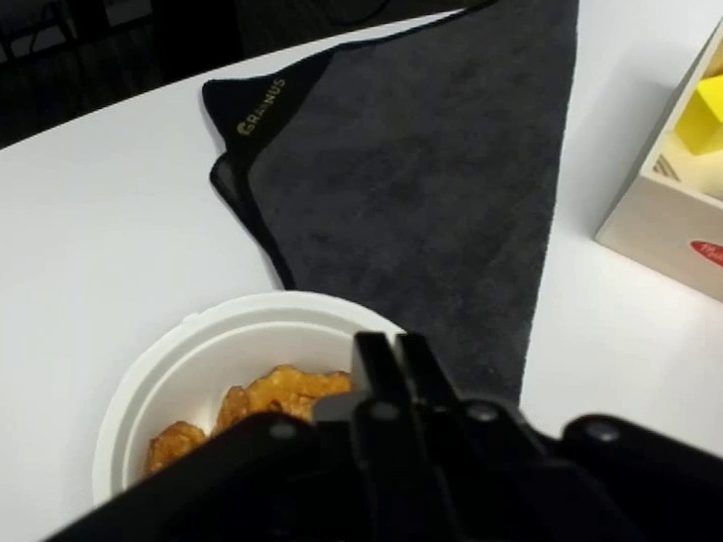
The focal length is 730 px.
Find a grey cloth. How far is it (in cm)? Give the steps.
Pixel: (383, 175)
Edges: (220, 129), (555, 178)
Span in pixels = sqrt((555 - 220)^2 + (178 - 129)^2) = 339 px
Real span: about 19.4 cm
Depth = focal length * real span / span in pixels = 730 * 19.4 / 339 = 41.8 cm
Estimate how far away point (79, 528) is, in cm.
9.7
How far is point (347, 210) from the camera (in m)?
0.409
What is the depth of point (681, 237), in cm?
36.4
